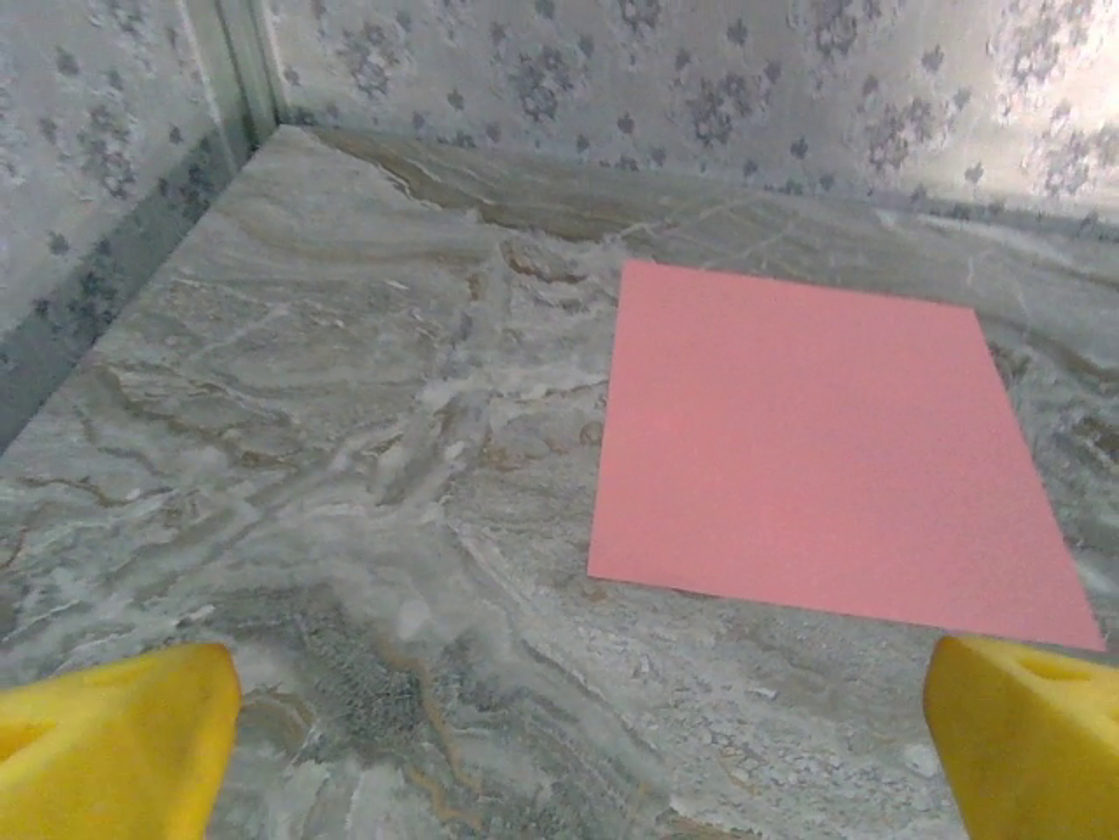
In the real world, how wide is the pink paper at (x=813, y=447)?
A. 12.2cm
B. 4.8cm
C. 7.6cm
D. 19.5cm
D
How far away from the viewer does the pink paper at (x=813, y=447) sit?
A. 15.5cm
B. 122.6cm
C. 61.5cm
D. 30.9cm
D
